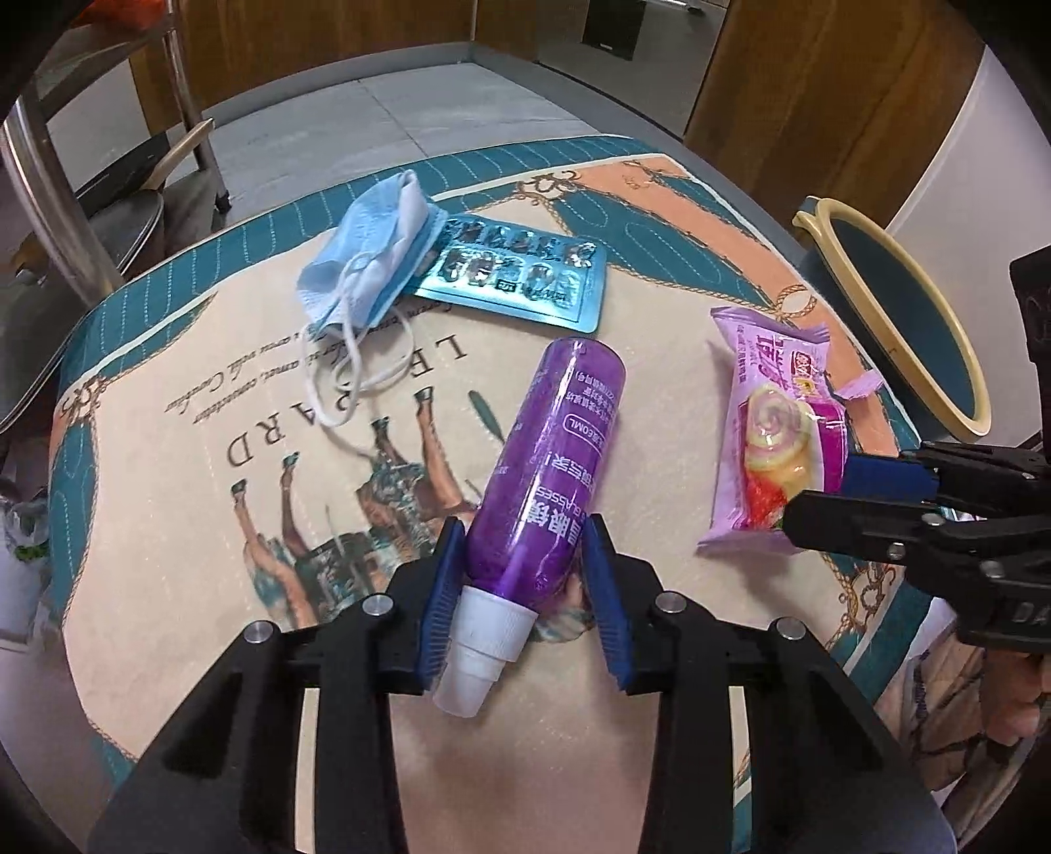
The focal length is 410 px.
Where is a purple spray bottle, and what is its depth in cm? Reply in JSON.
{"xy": [523, 535], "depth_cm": 10.4}
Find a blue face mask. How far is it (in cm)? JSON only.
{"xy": [388, 229], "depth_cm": 15.2}
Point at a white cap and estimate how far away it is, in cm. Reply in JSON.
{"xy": [491, 627], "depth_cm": 9.7}
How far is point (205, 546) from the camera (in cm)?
11.5
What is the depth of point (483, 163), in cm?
22.7
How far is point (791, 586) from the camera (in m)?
0.13
